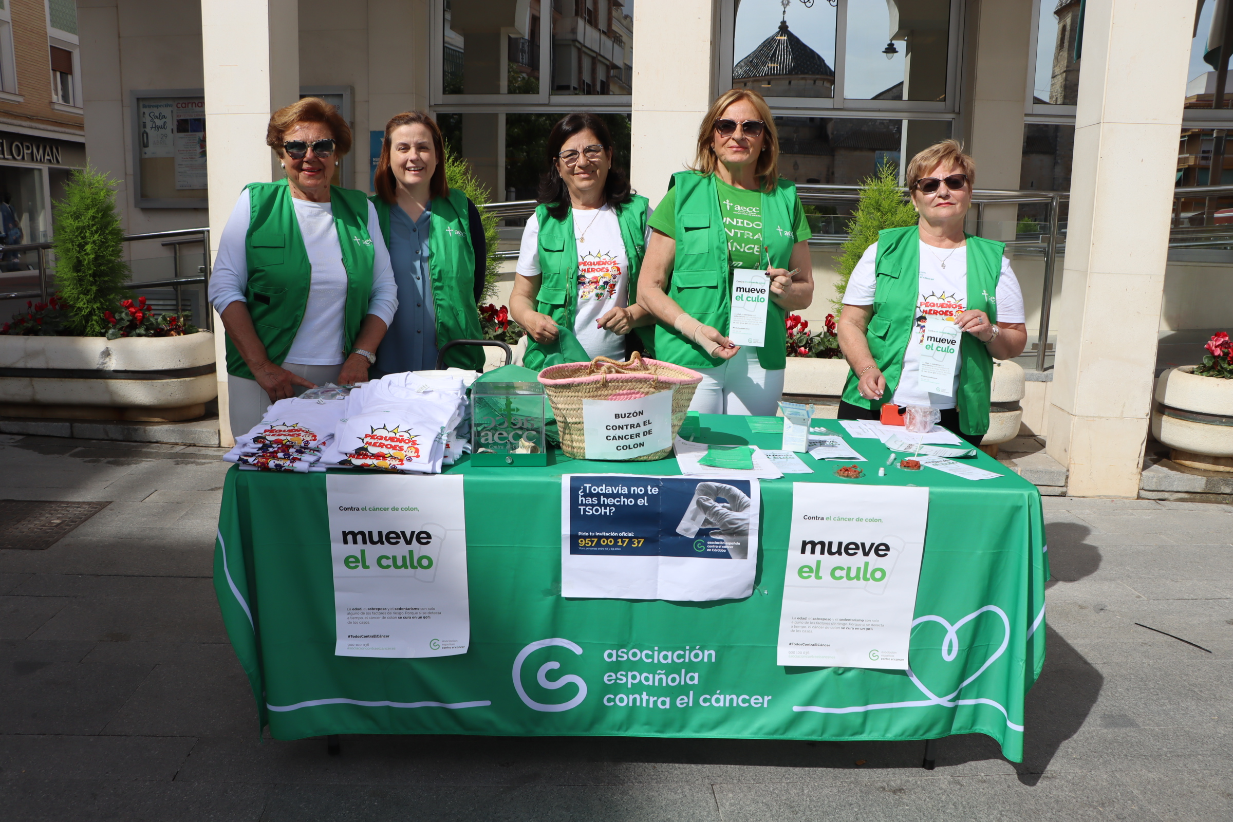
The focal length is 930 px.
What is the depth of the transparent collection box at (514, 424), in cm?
275.0
